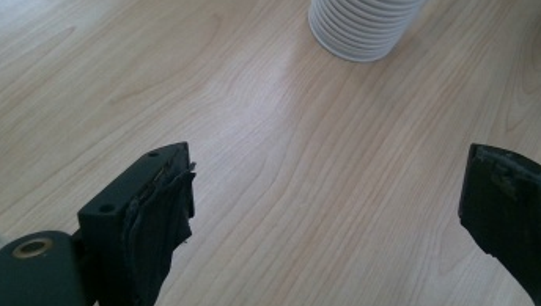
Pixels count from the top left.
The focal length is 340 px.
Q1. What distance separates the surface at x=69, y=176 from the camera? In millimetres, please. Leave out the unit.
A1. 196

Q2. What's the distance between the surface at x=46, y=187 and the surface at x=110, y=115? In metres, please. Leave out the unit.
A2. 0.053

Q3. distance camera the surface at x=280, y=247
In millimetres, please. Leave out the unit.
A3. 196

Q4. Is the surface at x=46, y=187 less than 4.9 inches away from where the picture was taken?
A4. No

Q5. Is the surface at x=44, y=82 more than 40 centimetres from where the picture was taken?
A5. No

